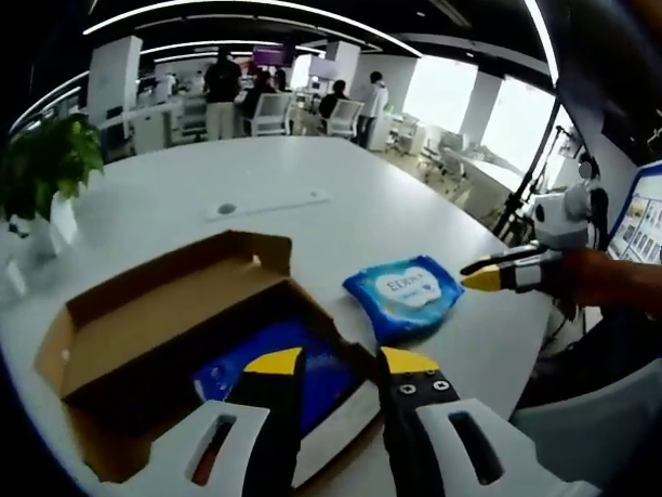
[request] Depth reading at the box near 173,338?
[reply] 14.5 cm
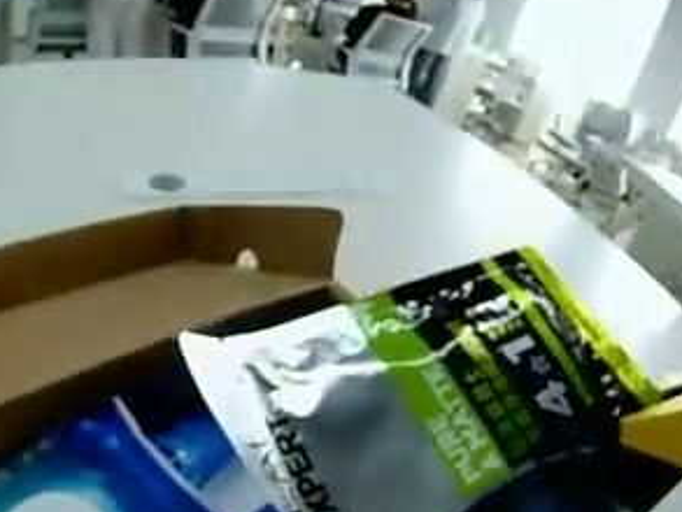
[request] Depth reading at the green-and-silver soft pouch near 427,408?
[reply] 14.2 cm
